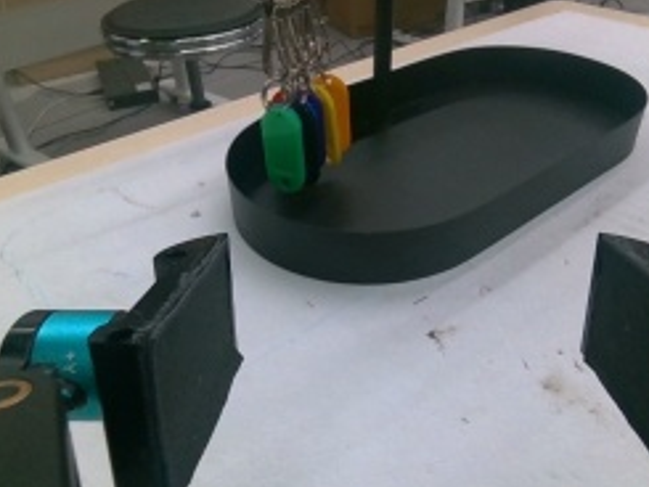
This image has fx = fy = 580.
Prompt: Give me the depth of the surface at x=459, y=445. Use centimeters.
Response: about 19.6 centimetres

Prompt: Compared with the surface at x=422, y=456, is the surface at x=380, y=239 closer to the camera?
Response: no

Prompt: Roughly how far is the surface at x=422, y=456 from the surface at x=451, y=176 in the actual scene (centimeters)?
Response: about 19.7 centimetres

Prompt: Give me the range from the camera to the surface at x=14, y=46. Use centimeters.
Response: about 158.1 centimetres

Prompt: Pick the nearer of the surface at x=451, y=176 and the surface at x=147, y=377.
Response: the surface at x=147, y=377

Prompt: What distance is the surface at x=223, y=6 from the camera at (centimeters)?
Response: about 115.2 centimetres

